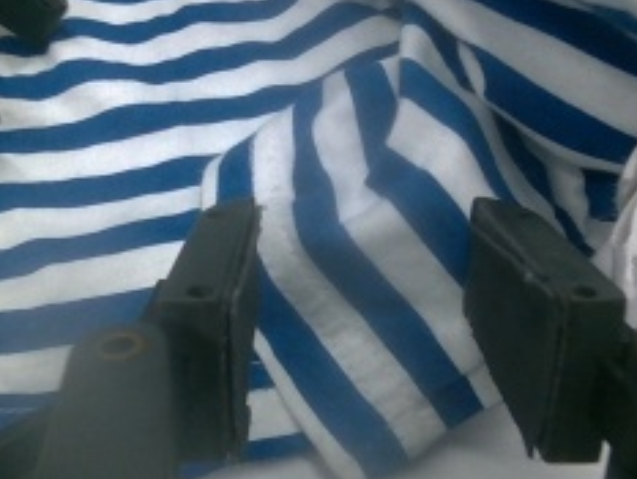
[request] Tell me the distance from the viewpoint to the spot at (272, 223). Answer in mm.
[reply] 107 mm
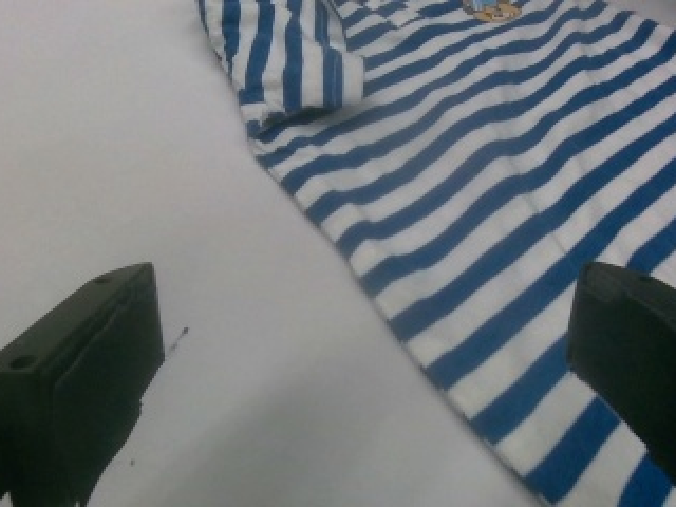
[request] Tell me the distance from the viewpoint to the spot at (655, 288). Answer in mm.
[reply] 82 mm
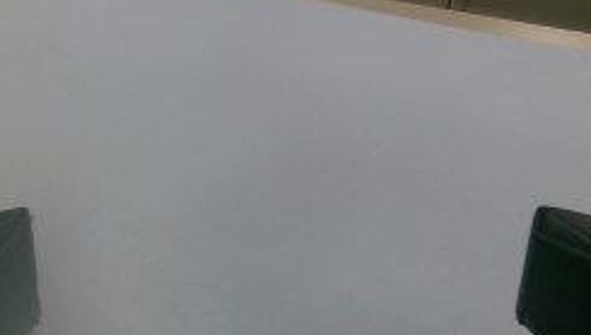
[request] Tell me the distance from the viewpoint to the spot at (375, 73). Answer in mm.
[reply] 344 mm
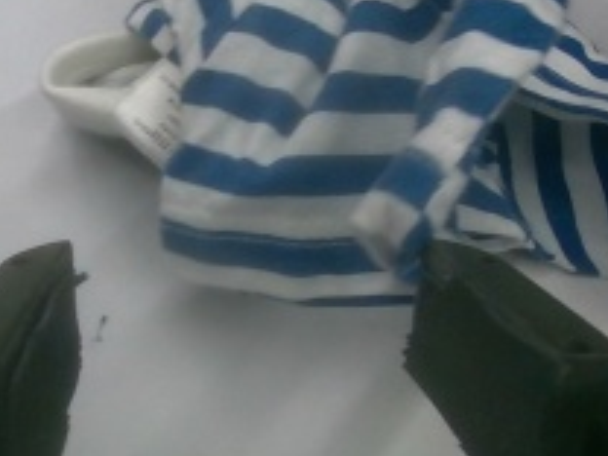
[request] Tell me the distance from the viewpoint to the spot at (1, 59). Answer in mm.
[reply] 224 mm
